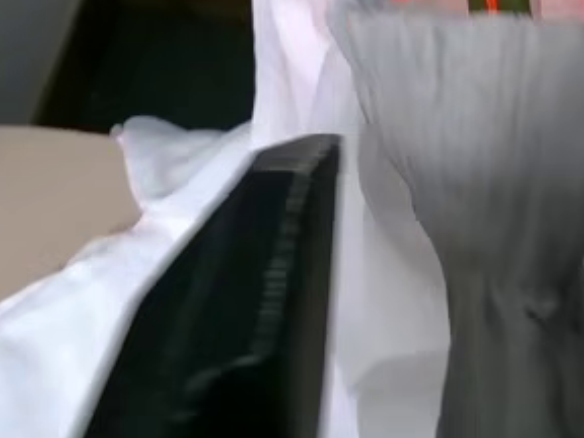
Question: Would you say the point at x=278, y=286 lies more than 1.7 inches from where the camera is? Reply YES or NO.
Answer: YES.

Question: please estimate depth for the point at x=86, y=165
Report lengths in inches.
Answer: 14.8 inches.

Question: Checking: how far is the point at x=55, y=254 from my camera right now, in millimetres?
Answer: 358 millimetres.

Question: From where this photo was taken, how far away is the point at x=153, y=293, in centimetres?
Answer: 7.2 centimetres.

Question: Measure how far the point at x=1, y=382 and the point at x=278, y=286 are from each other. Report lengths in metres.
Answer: 0.298 metres.

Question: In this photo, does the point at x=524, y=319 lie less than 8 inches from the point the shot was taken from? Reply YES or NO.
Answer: YES.

